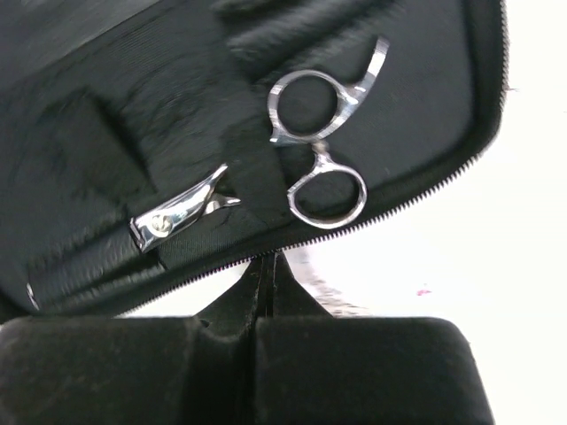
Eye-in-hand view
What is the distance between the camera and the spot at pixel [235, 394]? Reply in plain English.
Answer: Close to 5.9cm.
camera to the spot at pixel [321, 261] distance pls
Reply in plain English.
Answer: I'd estimate 15.4cm.
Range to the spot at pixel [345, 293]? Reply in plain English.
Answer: Maybe 16.2cm.
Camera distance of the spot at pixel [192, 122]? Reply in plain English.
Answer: I'd say 12.6cm.
